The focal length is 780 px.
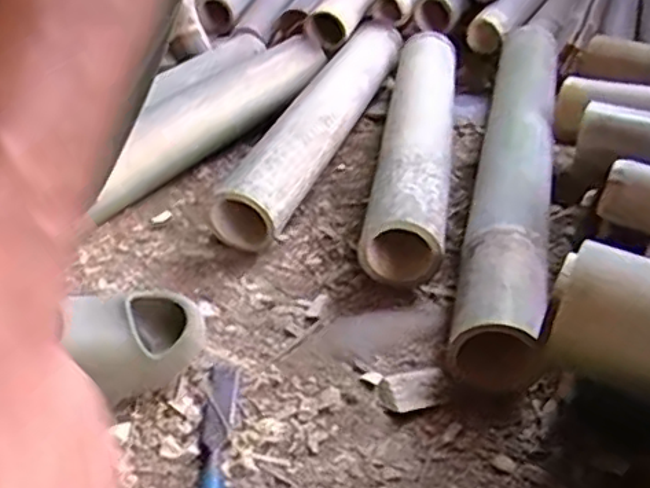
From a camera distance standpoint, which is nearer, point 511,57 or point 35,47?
point 35,47

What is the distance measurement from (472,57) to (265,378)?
0.666 meters

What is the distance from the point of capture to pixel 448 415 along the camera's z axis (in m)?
0.596

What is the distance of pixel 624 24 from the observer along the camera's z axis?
1168 mm

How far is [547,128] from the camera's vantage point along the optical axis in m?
0.839

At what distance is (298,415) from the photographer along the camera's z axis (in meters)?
0.599

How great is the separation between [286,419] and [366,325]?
0.117 m

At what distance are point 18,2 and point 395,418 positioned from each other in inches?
17.15

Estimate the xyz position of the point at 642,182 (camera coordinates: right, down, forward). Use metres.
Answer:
(0.253, -0.049, 0.612)

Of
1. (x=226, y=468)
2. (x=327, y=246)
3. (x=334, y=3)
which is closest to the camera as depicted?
(x=226, y=468)

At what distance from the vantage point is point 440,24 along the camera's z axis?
1092mm

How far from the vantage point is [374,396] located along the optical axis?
24.13 inches

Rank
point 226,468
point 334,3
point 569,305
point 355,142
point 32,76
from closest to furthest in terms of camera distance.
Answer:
point 32,76, point 569,305, point 226,468, point 355,142, point 334,3

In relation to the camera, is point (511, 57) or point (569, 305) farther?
point (511, 57)

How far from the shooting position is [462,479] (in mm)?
562

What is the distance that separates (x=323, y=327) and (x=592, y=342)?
28.5cm

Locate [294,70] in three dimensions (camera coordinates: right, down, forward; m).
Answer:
(-0.041, -0.236, 1.060)

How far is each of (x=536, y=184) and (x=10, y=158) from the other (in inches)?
22.79

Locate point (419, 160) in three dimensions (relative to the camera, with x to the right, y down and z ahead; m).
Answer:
(0.096, -0.084, 0.780)

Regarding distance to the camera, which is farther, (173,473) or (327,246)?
(327,246)

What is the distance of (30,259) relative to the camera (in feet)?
0.815

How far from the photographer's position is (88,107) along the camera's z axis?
0.853ft

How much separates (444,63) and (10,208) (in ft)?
2.754
